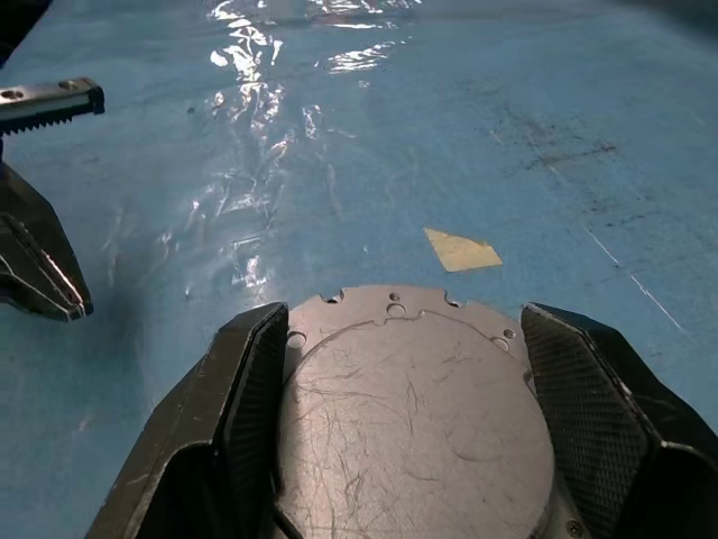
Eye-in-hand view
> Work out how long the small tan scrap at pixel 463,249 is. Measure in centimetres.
2.9 centimetres
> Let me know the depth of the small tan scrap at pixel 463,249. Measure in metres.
0.194 metres
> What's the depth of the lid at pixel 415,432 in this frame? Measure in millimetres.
82 millimetres
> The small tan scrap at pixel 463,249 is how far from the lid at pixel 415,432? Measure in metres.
0.124 metres
